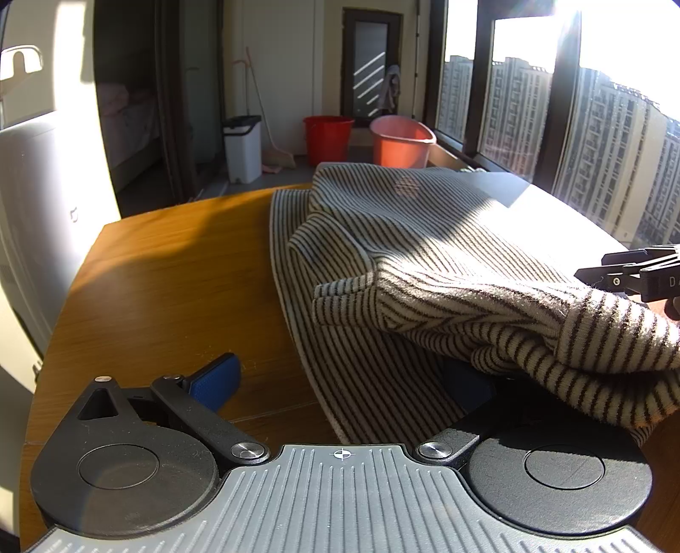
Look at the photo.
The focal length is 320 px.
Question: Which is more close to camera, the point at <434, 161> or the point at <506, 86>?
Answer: the point at <506, 86>

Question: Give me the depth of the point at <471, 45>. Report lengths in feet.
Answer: 4.9 feet

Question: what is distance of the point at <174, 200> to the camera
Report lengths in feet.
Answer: 5.2 feet

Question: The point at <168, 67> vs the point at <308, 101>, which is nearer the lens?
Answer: the point at <168, 67>

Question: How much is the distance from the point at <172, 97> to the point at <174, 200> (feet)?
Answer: 2.0 feet

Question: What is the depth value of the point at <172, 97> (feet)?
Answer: 3.8 feet

